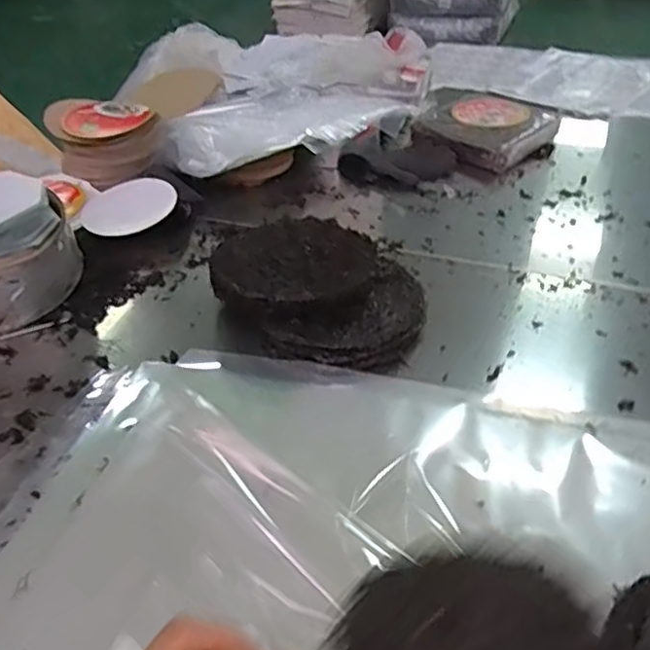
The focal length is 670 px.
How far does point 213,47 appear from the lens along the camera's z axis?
5.759ft

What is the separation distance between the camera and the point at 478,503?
0.58 m

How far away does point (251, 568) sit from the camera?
0.54 m

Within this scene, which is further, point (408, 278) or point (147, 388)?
point (408, 278)

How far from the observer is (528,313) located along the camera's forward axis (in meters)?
0.82

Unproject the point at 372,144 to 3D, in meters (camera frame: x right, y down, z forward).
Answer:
(0.079, -0.304, 1.107)

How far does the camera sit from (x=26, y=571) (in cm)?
53.4

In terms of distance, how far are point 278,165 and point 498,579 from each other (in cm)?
79.8

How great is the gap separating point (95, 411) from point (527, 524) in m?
0.43

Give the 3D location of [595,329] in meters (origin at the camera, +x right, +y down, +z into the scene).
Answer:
(0.322, 0.005, 0.793)

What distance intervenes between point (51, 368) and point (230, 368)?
196mm

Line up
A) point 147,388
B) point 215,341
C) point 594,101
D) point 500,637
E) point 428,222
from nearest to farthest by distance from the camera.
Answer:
point 500,637 → point 147,388 → point 215,341 → point 428,222 → point 594,101

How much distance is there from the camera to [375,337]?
0.74 meters

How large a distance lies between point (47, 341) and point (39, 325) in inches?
1.16

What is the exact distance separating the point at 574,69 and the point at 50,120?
1118 mm

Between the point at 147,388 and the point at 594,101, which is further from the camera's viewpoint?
the point at 594,101

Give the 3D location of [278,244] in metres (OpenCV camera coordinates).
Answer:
(-0.057, -0.100, 0.819)

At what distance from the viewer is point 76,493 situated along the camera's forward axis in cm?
59.4

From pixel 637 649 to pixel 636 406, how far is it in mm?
289

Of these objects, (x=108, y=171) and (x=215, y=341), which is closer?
(x=215, y=341)

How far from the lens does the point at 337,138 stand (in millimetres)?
1073

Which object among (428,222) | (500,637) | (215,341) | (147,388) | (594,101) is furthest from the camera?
(594,101)

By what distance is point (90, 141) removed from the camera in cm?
94.7
